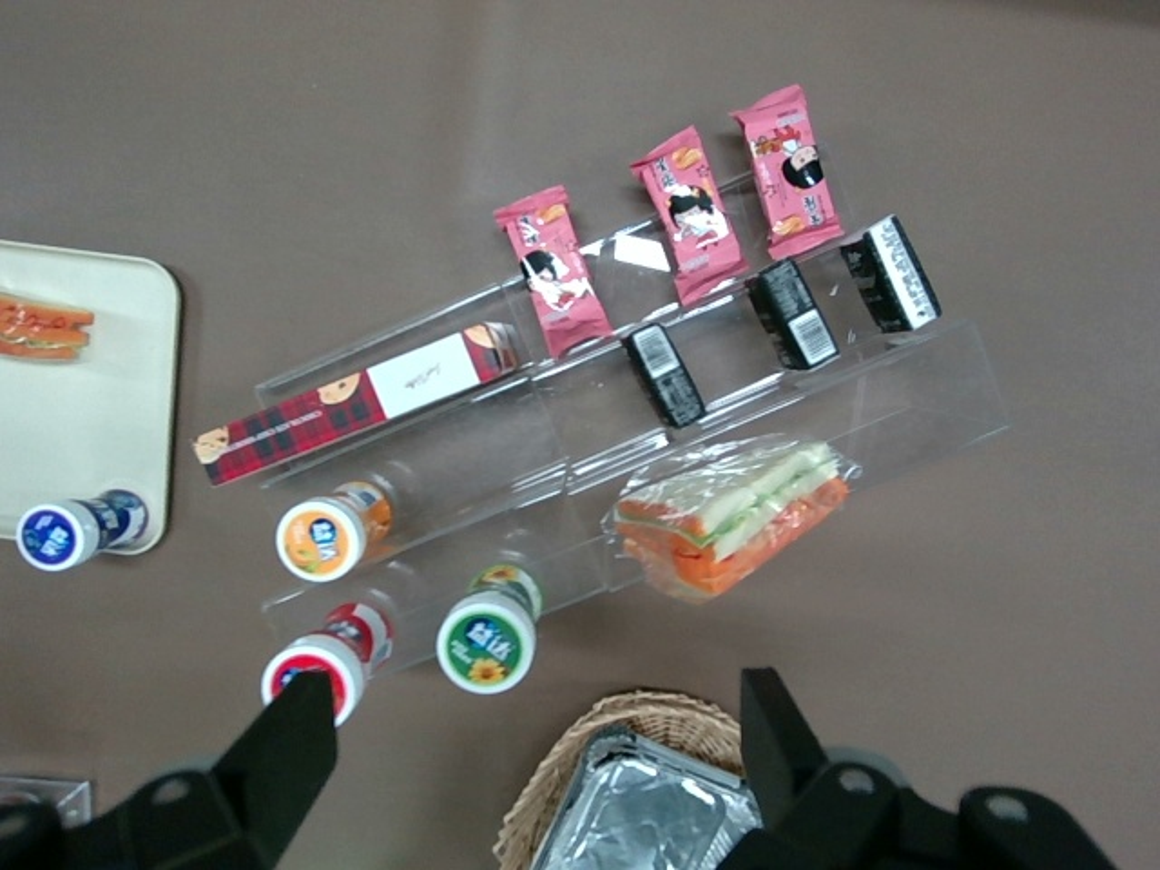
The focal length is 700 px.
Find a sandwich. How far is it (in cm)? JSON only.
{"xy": [38, 330], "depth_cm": 58.6}
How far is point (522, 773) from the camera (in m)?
0.649
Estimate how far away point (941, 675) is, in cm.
62.6
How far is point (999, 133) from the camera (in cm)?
58.1
